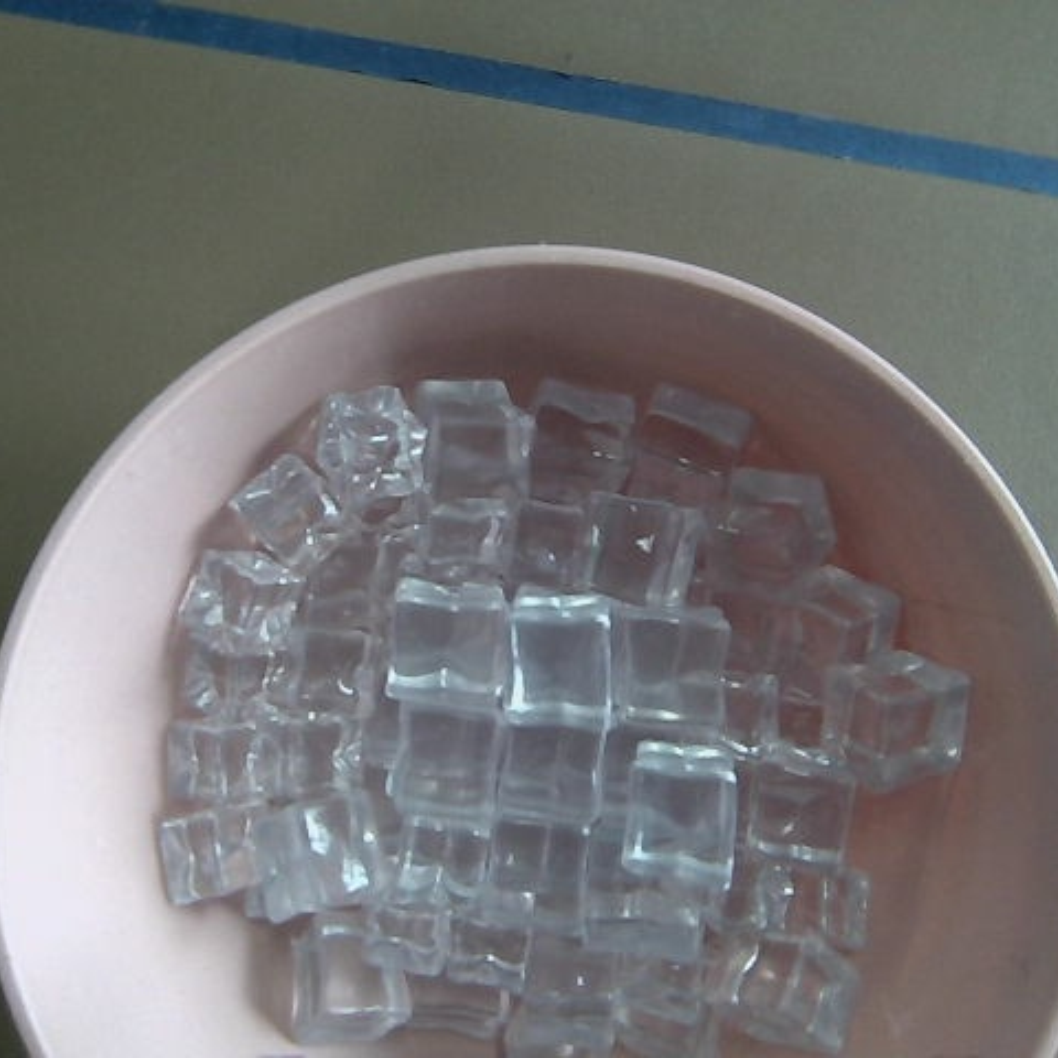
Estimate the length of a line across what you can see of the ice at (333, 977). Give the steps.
Actual span ≈ 2.6 cm
Opposite edges: (294, 981), (402, 972)
Span in pixels = √((402 − 294)² + (981 − 972)²) = 108 px
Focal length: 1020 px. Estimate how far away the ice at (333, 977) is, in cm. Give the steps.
Distance from the camera = focal length × actual span ÷ span in pixels = 1020 × 2.6 ÷ 108 = 24.6 cm
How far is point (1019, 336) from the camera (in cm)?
28.3
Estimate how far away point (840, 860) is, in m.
0.23
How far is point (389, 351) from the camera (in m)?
0.21
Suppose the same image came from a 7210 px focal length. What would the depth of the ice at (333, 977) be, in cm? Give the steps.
Distance from the camera = focal length × actual span ÷ span in pixels = 7210 × 2.6 ÷ 108 = 173.6 cm
